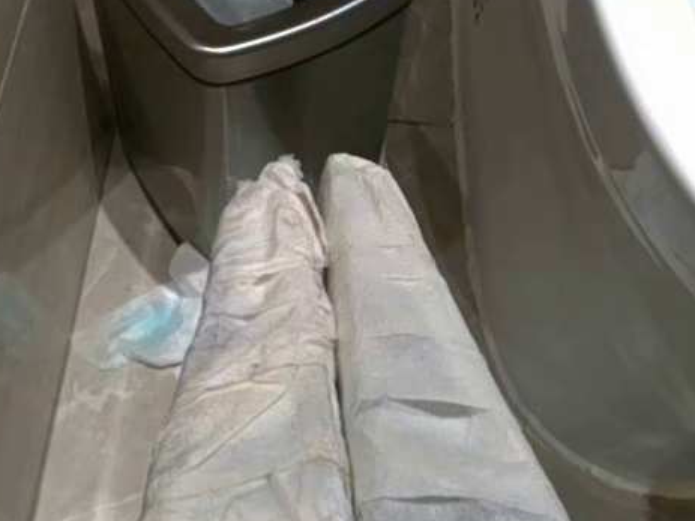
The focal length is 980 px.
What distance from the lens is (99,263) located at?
2.820ft

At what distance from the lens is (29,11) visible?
636mm

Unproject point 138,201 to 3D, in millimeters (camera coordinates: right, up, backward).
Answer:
(-194, 54, -887)

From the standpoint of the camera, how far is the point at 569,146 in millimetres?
513

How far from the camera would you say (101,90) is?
85.9 centimetres

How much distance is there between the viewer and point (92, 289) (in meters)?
0.846

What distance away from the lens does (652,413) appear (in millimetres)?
580

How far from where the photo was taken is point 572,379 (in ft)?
2.082

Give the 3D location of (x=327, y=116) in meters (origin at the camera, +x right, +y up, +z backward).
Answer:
(-0.015, 0.100, -0.684)

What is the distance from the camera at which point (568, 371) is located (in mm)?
632

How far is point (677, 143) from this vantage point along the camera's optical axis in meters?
0.425

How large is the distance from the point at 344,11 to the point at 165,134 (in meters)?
0.180

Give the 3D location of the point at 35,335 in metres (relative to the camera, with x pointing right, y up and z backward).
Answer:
(-0.237, -0.057, -0.717)
